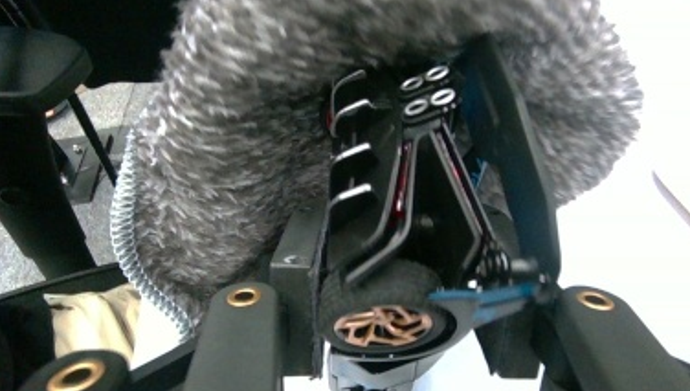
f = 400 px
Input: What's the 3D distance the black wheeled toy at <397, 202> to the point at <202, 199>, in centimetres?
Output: around 7.0 cm
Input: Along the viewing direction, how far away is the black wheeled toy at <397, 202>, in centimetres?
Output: around 7.0 cm
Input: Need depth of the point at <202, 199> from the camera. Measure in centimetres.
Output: around 11.8 cm
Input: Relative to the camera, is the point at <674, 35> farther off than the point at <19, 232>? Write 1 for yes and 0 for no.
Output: 0
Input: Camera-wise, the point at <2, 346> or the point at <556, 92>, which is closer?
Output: the point at <556, 92>
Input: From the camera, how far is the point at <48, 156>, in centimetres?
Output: around 39.6 cm
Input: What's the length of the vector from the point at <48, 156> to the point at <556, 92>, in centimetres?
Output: around 46.0 cm
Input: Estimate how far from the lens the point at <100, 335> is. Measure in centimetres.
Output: around 29.3 cm
